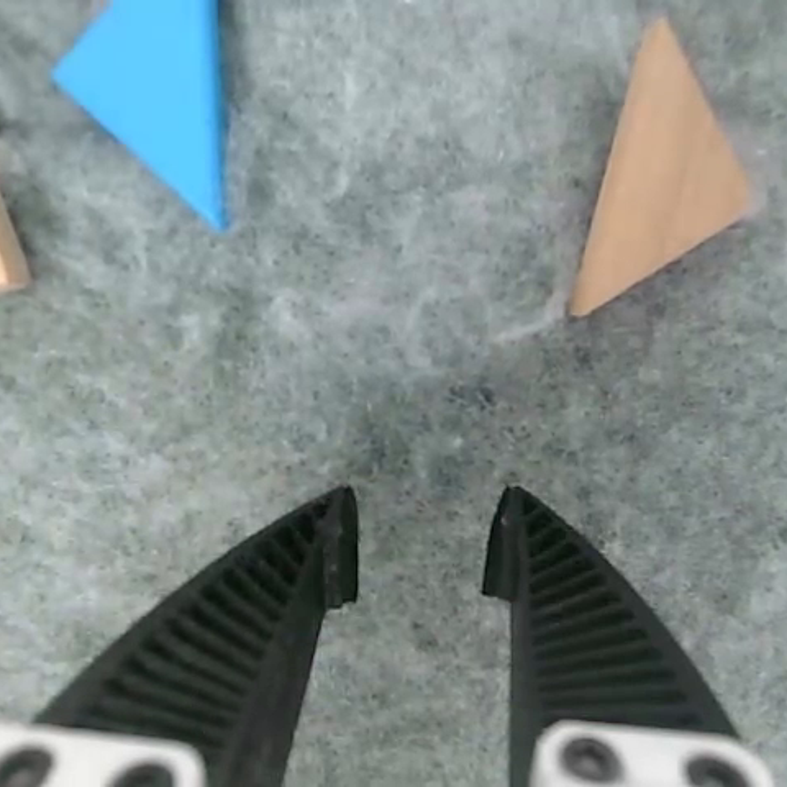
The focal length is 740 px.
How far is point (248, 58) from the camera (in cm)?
12.4
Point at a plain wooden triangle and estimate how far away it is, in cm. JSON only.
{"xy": [663, 164], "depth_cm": 12.2}
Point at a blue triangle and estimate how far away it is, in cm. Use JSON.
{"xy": [161, 84], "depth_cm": 11.7}
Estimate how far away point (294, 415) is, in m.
0.13
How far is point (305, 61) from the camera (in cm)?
12.4
